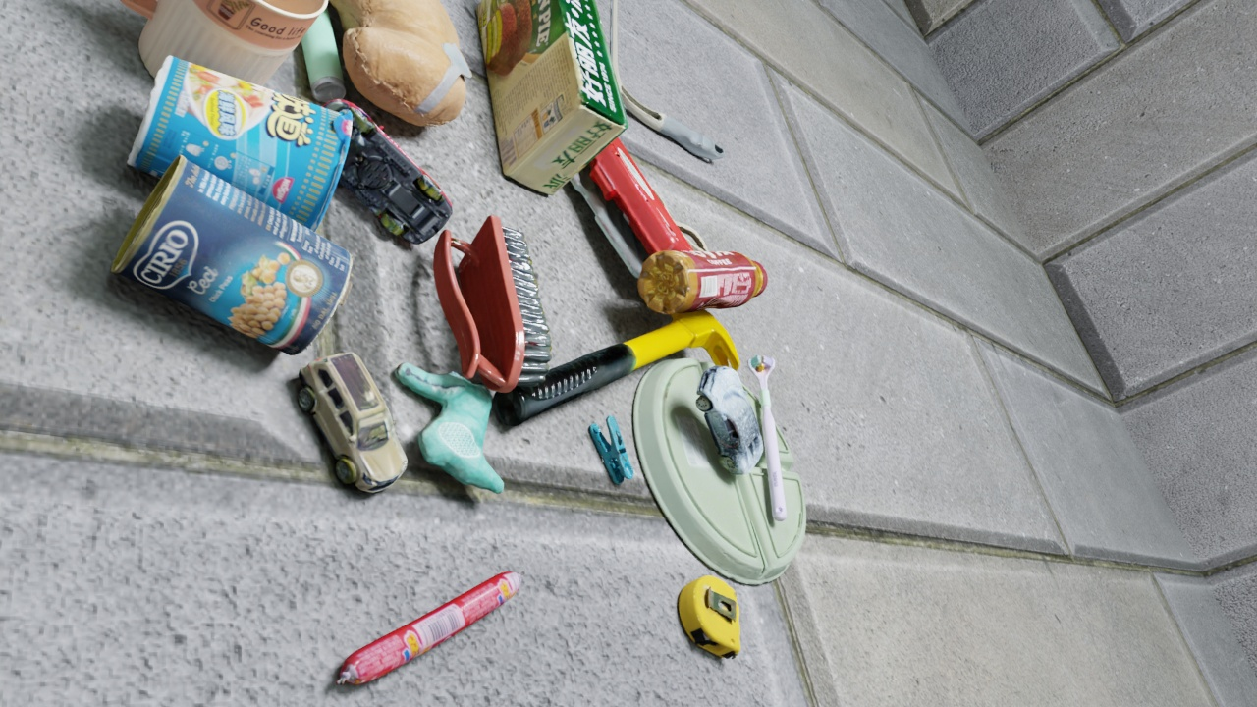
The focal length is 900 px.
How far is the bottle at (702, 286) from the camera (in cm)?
87.2
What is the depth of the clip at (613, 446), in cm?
74.0
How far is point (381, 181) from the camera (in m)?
0.652
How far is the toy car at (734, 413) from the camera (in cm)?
80.3
